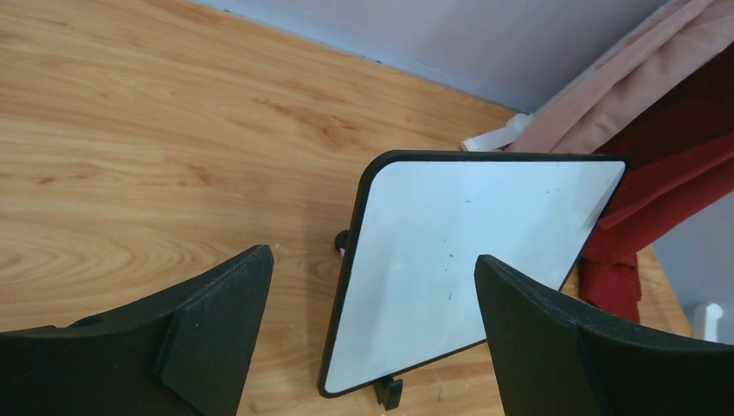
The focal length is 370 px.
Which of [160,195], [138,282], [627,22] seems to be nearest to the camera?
[138,282]

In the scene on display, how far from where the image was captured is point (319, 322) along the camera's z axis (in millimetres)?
345

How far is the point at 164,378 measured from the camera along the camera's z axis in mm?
75

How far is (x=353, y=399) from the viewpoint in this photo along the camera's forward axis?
327mm

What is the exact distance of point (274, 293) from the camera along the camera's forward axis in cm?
33.7

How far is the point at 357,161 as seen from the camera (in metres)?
0.458

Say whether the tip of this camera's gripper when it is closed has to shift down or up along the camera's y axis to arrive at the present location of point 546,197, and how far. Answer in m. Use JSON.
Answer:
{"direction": "up", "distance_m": 0.031}

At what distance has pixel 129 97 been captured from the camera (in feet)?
1.162

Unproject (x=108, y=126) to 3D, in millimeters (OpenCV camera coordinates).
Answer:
(-239, -76, 333)

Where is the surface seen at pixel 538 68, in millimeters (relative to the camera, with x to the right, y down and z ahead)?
(291, -253, 653)

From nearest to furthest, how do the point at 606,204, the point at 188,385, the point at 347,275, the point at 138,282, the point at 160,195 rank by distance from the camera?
1. the point at 188,385
2. the point at 347,275
3. the point at 138,282
4. the point at 160,195
5. the point at 606,204

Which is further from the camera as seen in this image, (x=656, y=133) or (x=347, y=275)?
(x=656, y=133)

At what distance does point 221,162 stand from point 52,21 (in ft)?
0.670

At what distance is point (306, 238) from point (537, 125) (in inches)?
11.87

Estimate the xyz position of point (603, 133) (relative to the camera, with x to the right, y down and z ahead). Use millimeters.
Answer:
(236, -81, 381)

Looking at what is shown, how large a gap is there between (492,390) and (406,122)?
35.7cm

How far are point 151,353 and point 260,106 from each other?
1.291 feet

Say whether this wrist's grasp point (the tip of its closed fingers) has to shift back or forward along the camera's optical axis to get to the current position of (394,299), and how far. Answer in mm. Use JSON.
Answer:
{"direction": "forward", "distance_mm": 124}

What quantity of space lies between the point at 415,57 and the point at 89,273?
0.521 meters

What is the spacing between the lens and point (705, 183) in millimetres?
345

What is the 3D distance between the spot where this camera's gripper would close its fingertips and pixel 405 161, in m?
0.080

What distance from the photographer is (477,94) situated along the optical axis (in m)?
0.673

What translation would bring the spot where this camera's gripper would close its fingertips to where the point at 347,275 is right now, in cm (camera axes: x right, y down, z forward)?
(-1.6, 2.1, 8.6)

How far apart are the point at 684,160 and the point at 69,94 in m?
0.551

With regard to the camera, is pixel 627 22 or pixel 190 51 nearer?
pixel 190 51

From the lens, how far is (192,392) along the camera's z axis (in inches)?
3.45
